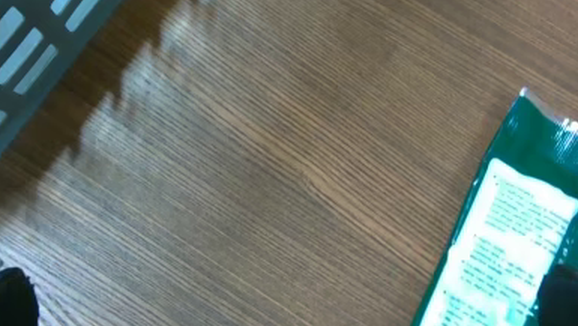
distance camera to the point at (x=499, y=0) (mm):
295
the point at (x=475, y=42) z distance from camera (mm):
290
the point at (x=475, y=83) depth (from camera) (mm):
286
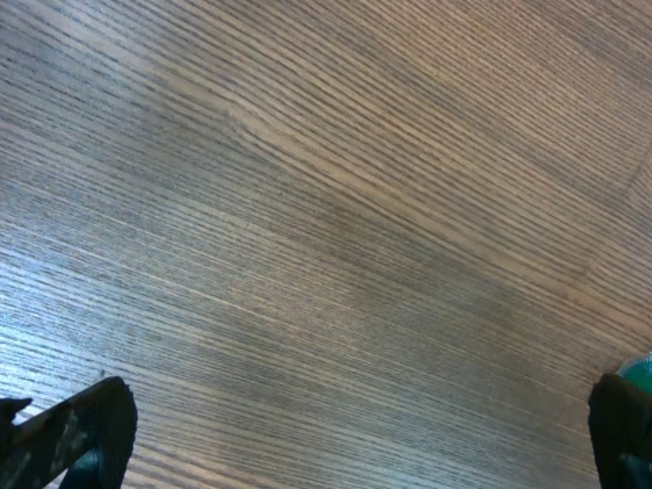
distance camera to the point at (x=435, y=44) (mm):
167
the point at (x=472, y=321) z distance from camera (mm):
187
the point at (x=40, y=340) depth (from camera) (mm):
170
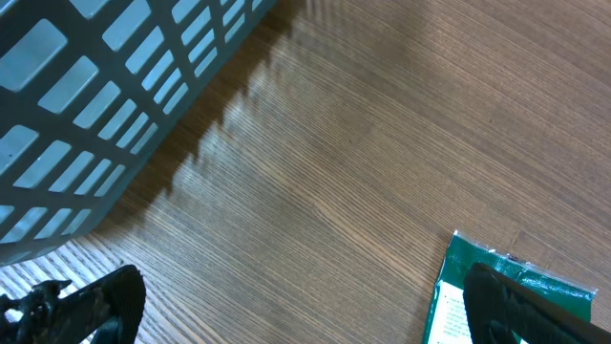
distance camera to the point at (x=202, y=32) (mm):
213
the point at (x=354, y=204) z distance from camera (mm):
274
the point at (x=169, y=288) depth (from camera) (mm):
249
